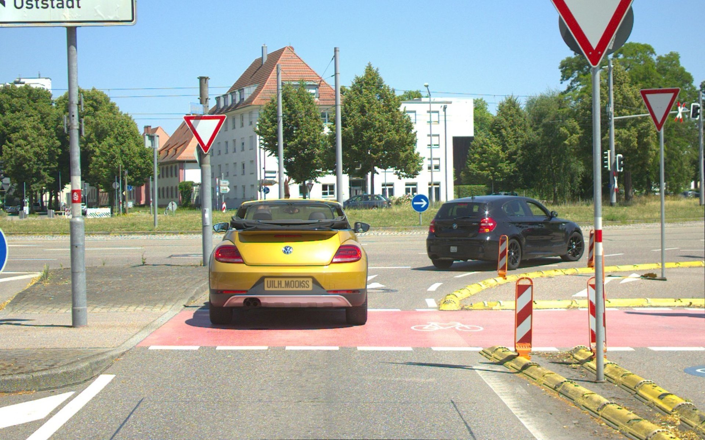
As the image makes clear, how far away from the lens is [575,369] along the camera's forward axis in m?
11.0

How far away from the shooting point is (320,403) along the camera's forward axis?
30.0ft

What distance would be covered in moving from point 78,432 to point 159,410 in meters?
0.92

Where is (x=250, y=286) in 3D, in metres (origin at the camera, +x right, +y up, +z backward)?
(-1.06, -0.76, -13.39)

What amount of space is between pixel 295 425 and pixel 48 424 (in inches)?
63.9

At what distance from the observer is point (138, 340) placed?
13.0 m

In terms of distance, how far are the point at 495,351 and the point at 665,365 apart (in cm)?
158

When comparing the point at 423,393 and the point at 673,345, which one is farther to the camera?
the point at 673,345

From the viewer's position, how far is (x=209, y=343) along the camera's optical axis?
1265 cm

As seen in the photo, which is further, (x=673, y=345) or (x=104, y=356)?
(x=673, y=345)

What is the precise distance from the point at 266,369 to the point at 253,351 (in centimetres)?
121

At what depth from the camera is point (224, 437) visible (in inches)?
311

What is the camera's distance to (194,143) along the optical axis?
24.2 meters

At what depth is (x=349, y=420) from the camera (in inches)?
331

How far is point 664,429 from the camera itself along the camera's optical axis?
8.30 meters

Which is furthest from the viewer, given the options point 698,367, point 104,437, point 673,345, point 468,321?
point 468,321

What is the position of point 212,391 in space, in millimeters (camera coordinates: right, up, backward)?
(-1064, -1345, -9686)

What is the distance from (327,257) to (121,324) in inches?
108

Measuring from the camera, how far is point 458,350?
1224 centimetres

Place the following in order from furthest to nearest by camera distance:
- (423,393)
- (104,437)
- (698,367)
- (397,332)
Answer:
1. (397,332)
2. (698,367)
3. (423,393)
4. (104,437)

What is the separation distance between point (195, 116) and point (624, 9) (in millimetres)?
15197

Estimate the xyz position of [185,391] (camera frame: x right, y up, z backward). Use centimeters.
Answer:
(-126, -134, -964)

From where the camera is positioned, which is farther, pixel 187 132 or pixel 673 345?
pixel 187 132
